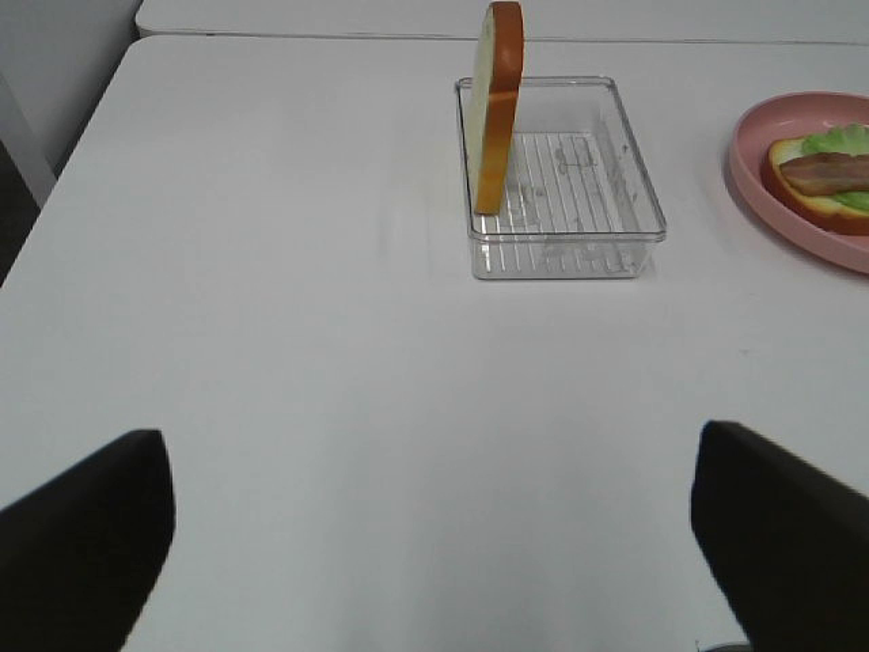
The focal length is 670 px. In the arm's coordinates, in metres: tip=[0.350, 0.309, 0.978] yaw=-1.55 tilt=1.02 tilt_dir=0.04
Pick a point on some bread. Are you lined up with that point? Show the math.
Bread: at (490, 114)
Where the gripper would land if lowered vertically: below the picture
Gap right in the picture ≈ 0.040 m
Gap up in the picture ≈ 0.330 m
Picture right, in the arm's axes = (cos(yaw), sin(yaw)) = (cos(-1.55), sin(-1.55)) = (0.021, -1.000)
Picture up, in the arm's axes = (-sin(yaw), cos(yaw)) = (1.000, 0.021)
Move = gap right × picture right + gap up × picture up = 0.040 × (0.021, -1.000) + 0.330 × (1.000, 0.021) = (0.331, -0.033) m
Goal = tip + move = (0.350, 0.309) + (0.331, -0.033) = (0.681, 0.276) m
Length of the move = √(0.331² + (-0.033)²) = 0.333 m
Lined up (within 0.02 m)? 0.333 ≥ 0.02, so no
